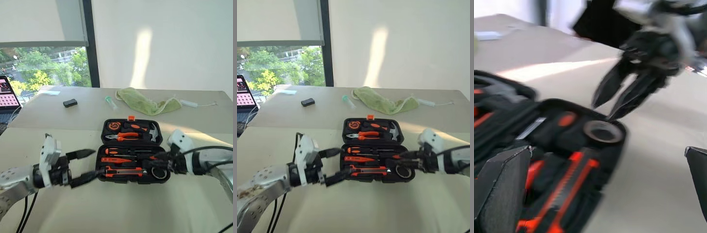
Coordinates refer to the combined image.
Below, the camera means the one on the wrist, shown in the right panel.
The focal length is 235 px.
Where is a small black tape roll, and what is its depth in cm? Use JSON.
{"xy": [603, 131], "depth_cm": 29.8}
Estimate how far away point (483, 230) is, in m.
0.06
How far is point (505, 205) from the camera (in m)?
0.07
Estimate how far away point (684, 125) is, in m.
0.39
